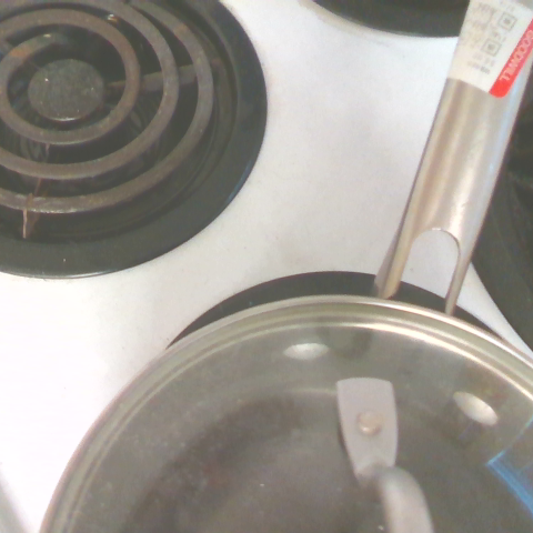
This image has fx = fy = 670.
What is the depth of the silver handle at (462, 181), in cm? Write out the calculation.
True size ≈ 2.4 cm
Endpoints: (420, 167), (492, 191)
Size in the image = √((492 − 420)² + (191 − 167)²) = 76 px
Distance from the camera = focal length × true size ÷ size in the image = 670 × 2.4 ÷ 76 = 21.2 cm
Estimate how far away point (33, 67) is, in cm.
33.4
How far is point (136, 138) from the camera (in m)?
0.321
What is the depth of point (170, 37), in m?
0.345
